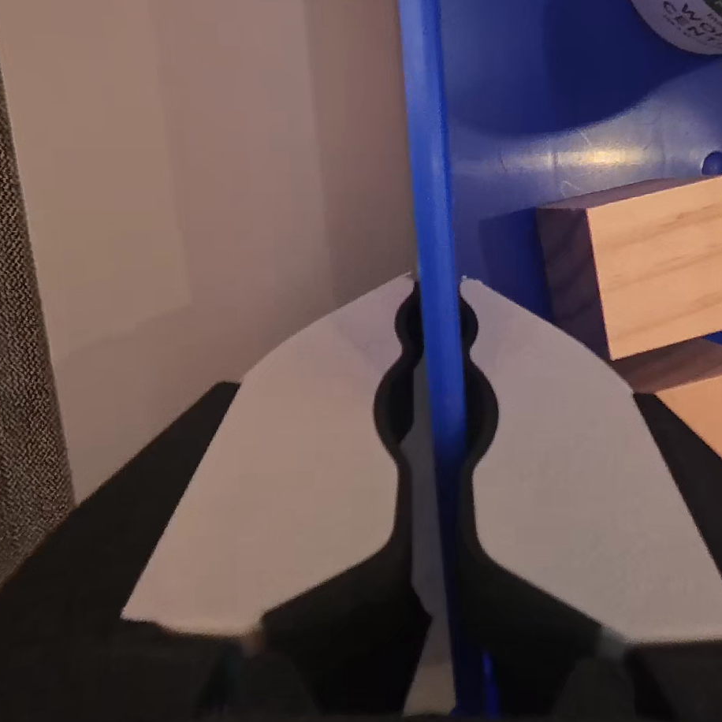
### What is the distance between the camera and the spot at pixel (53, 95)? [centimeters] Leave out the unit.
17.1

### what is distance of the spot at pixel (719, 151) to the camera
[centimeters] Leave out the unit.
17.7

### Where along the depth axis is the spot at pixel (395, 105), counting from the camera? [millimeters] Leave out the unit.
175

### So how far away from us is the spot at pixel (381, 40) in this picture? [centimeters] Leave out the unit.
17.1

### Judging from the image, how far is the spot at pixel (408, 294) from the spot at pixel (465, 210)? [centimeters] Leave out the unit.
7.4

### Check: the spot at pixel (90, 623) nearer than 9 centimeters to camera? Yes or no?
Yes.

